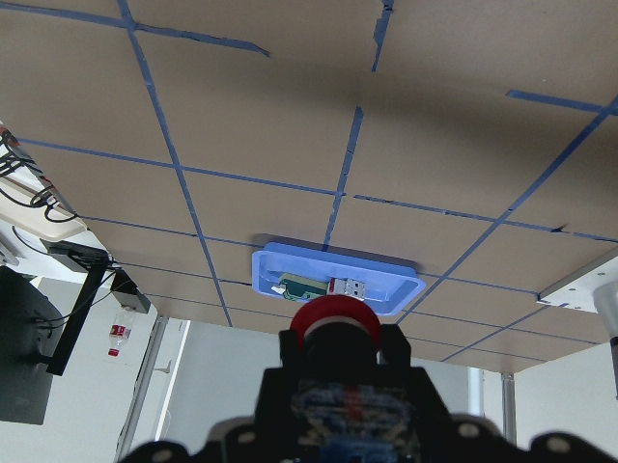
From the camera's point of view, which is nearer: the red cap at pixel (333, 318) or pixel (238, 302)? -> the red cap at pixel (333, 318)
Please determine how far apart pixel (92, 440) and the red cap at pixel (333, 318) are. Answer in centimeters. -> approximately 234.7 cm
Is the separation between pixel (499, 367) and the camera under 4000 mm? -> yes
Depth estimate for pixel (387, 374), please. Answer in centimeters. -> approximately 15.0 cm
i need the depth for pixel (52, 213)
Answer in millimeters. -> approximately 983 mm
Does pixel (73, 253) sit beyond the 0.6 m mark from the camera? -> yes
